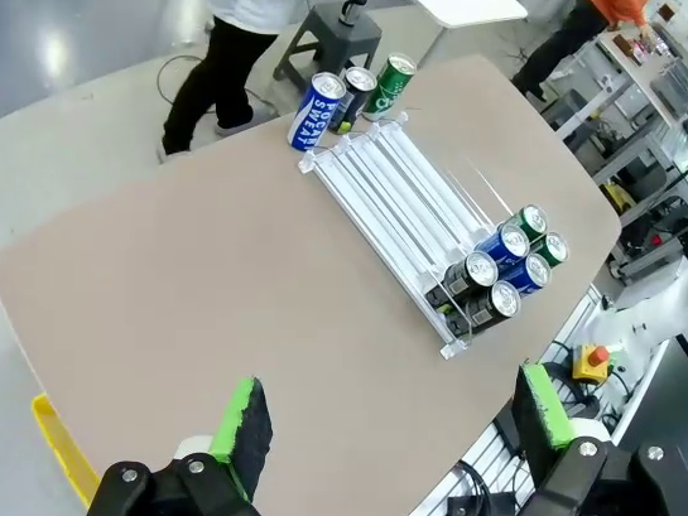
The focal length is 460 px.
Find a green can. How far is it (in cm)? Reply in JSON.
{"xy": [532, 220], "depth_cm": 66.1}
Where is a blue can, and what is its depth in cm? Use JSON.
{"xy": [506, 245], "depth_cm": 62.0}
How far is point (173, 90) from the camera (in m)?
1.739
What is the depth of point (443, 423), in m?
0.621
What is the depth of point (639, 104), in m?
3.082
